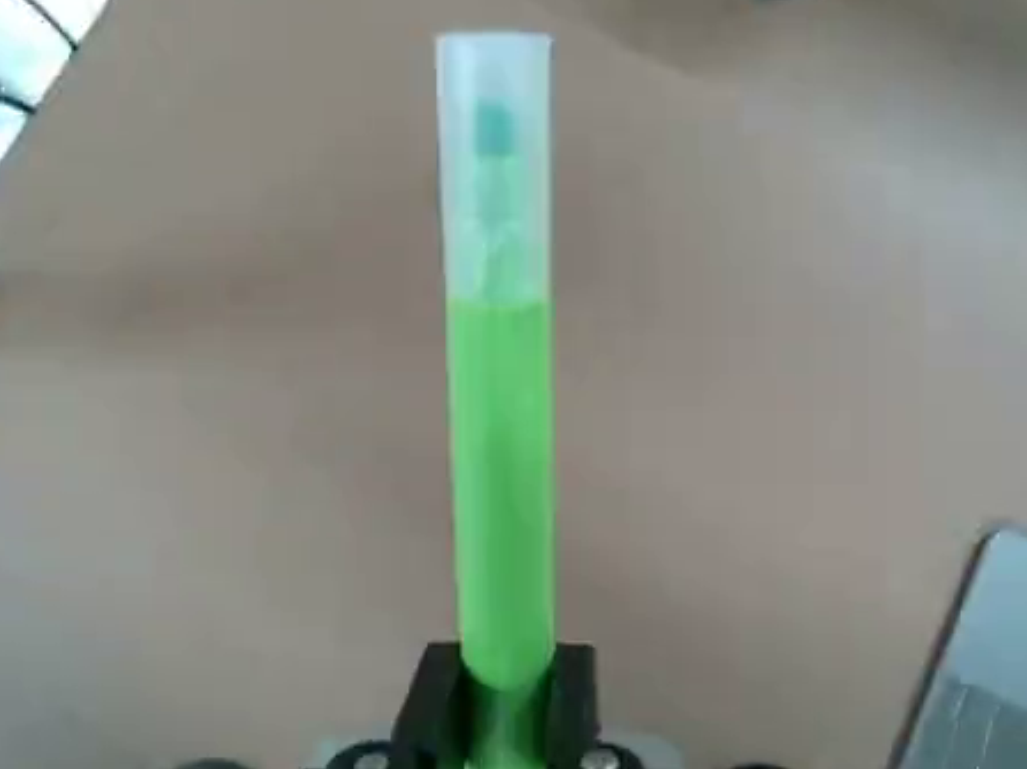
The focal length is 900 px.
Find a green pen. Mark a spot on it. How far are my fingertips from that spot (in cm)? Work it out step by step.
Where the fingertips would meet: pixel (512, 692), depth ≈ 15.6 cm
Green pen: pixel (499, 425), depth ≈ 12.3 cm
Forward = object depth − fingertip depth = 12.3 − 15.6 = -3.3 cm
Right of the fingertips ≈ 0.0 cm
Down from the fingertips ≈ -4.7 cm
Total distance = √(forward² + right² + down²) = √((-3.3)² + 0.0² + (-4.7)²) = 5.7 cm
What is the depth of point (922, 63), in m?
0.54
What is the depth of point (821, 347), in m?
0.51
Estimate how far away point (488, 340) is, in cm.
12.0
